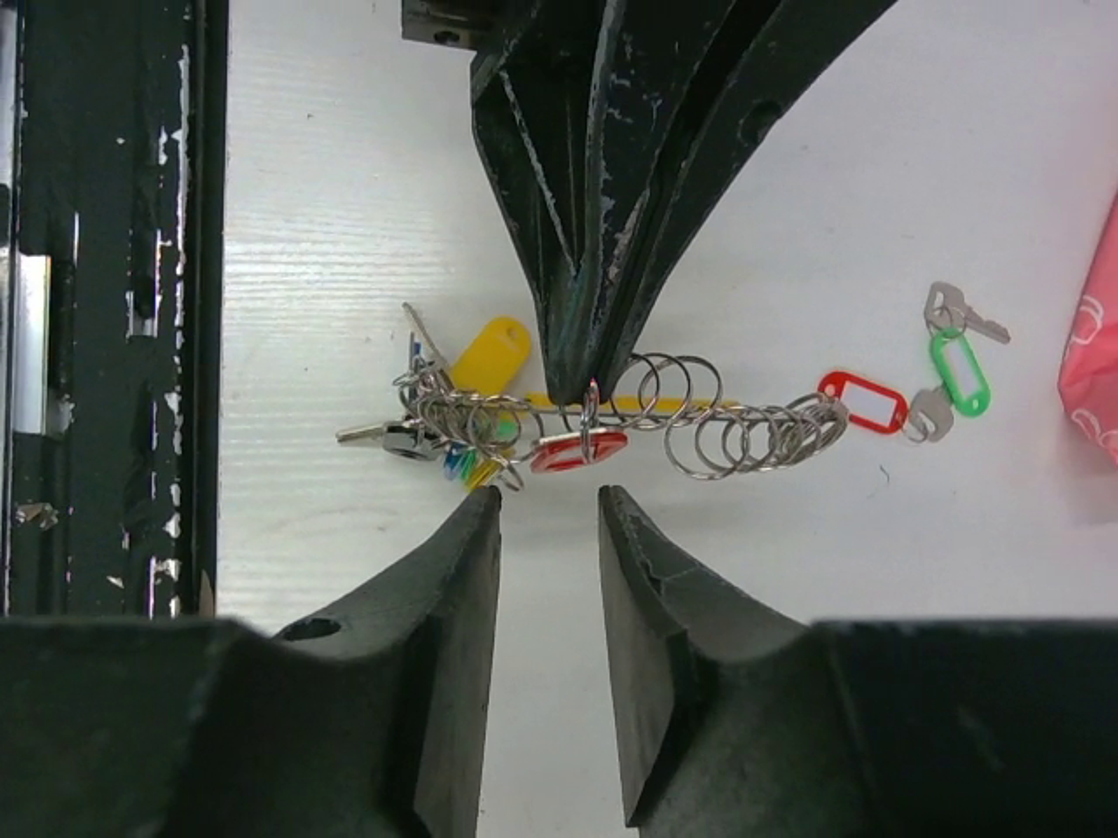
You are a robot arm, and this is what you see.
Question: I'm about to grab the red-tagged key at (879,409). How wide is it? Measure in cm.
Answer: 2.2

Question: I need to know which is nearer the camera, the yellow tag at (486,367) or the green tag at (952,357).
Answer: yellow tag

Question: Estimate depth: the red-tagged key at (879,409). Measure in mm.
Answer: 332

